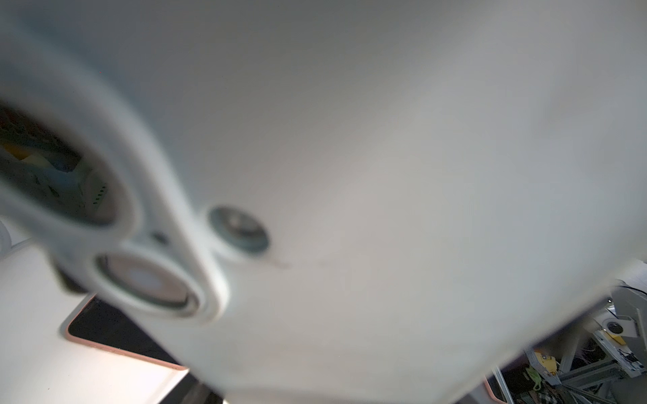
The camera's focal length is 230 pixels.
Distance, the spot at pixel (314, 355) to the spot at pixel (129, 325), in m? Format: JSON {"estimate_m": 0.347}
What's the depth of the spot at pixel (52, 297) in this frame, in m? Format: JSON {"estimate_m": 0.273}
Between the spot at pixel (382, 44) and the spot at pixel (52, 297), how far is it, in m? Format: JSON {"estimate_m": 0.423}
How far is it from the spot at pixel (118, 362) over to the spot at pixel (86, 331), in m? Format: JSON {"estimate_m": 0.051}
